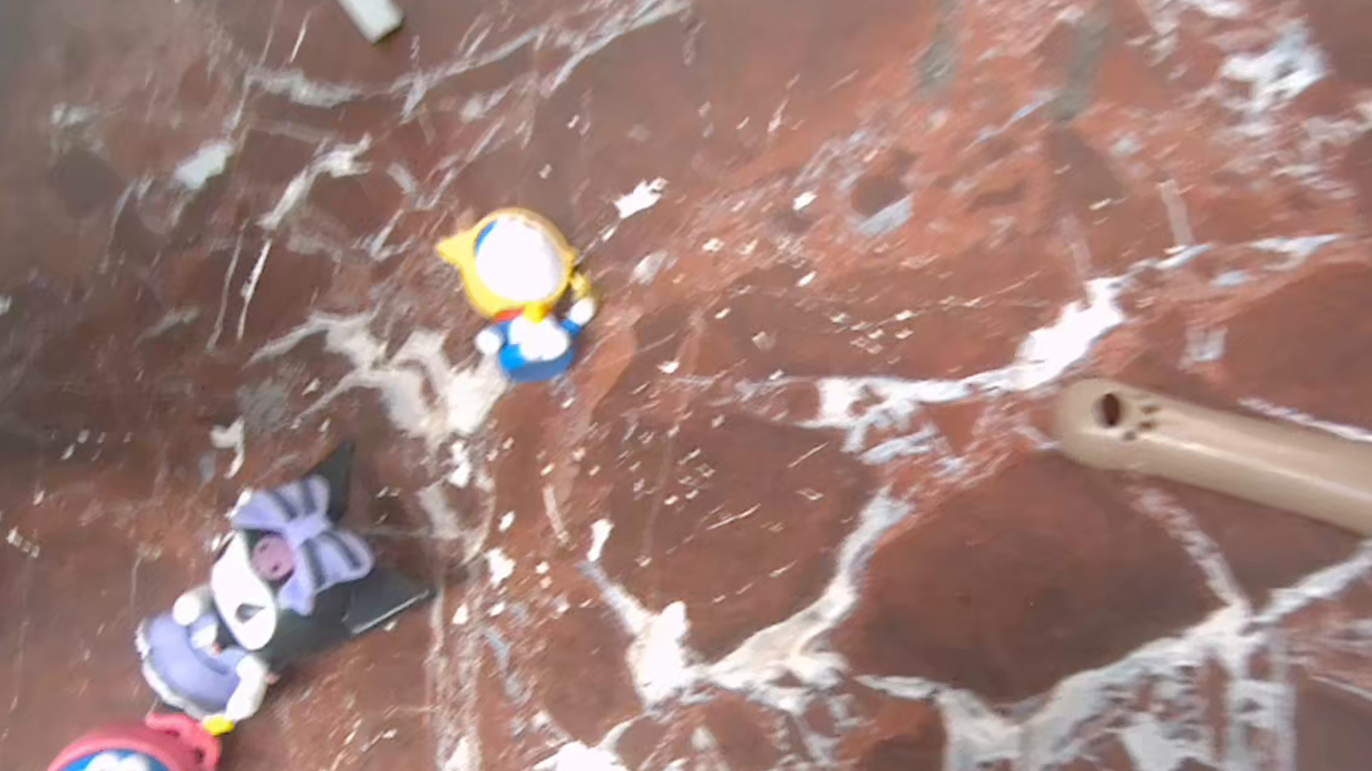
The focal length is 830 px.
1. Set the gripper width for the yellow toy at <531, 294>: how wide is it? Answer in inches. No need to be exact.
1 inch
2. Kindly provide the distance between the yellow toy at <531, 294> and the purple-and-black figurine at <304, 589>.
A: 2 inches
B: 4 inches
B
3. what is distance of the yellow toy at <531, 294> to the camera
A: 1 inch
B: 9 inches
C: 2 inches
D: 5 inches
B
